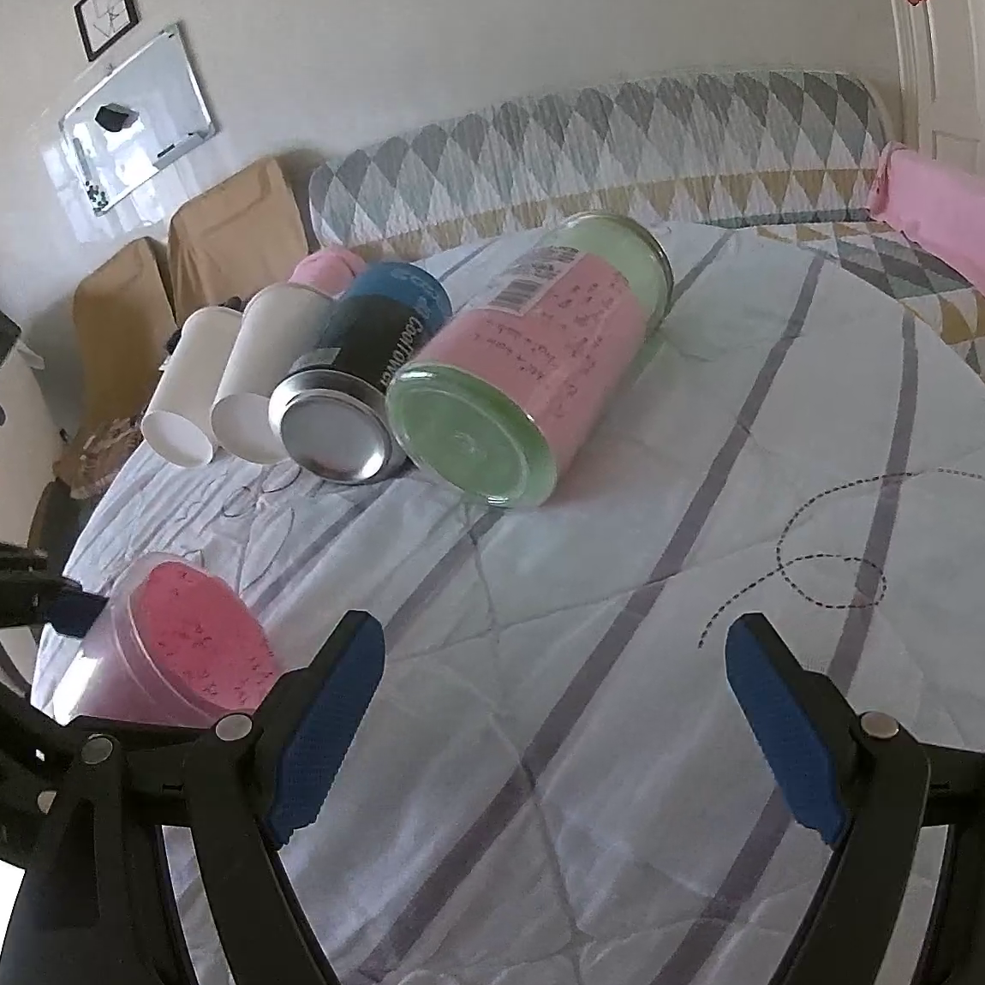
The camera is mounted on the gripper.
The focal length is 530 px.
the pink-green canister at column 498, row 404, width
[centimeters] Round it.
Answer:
approx. 6 centimeters
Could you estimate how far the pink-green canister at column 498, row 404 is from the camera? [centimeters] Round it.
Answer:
approx. 15 centimeters
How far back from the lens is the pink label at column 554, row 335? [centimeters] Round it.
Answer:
approx. 17 centimeters
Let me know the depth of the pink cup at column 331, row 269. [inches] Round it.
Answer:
approx. 42 inches
